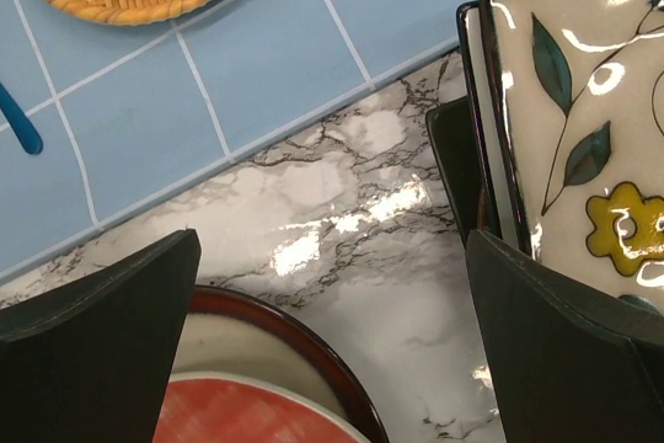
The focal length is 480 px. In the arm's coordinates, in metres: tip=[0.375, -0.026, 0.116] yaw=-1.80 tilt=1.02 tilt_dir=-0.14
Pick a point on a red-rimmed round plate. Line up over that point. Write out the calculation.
Red-rimmed round plate: pixel (223, 423)
Spot straight below the gripper: (367, 246)
Error right in the image ≈ -0.064 m
Error up in the image ≈ -0.081 m
Image right, in the arm's axes = (cos(yaw), sin(yaw)) = (cos(-1.80), sin(-1.80)) = (-0.227, -0.974)
Image up, in the arm's axes = (-sin(yaw), cos(yaw)) = (0.974, -0.227)
Move = error right · image right + error up · image up = -0.064 · (-0.227, -0.974) + (-0.081) · (0.974, -0.227) = (-0.064, 0.081) m
Target = tip + move = (0.375, -0.026) + (-0.064, 0.081) = (0.311, 0.055) m
Distance to move = √((-0.064)² + 0.081²) = 0.103 m
Already lined up (within 0.02 m)? 0.103 ≥ 0.02, so no
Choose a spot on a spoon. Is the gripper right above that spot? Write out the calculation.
Spoon: pixel (30, 139)
Spot straight below the gripper: (367, 246)
Error right in the image ≈ -0.194 m
Error up in the image ≈ 0.062 m
Image right, in the arm's axes = (cos(yaw), sin(yaw)) = (cos(-1.80), sin(-1.80)) = (-0.227, -0.974)
Image up, in the arm's axes = (-sin(yaw), cos(yaw)) = (0.974, -0.227)
Move = error right · image right + error up · image up = -0.194 · (-0.227, -0.974) + 0.062 · (0.974, -0.227) = (0.104, 0.175) m
Target = tip + move = (0.375, -0.026) + (0.104, 0.175) = (0.479, 0.149) m
Distance to move = √(0.104² + 0.175²) = 0.204 m
Lined up (within 0.02 m)? 0.204 ≥ 0.02, so no
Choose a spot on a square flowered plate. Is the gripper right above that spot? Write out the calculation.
Square flowered plate: pixel (603, 54)
Spot straight below the gripper: (367, 246)
Error right in the image ≈ 0.097 m
Error up in the image ≈ 0.072 m
Image right, in the arm's axes = (cos(yaw), sin(yaw)) = (cos(-1.80), sin(-1.80)) = (-0.227, -0.974)
Image up, in the arm's axes = (-sin(yaw), cos(yaw)) = (0.974, -0.227)
Move = error right · image right + error up · image up = 0.097 · (-0.227, -0.974) + 0.072 · (0.974, -0.227) = (0.048, -0.111) m
Target = tip + move = (0.375, -0.026) + (0.048, -0.111) = (0.423, -0.137) m
Distance to move = √(0.048² + (-0.111)²) = 0.121 m
Lined up (within 0.02 m)? 0.121 ≥ 0.02, so no
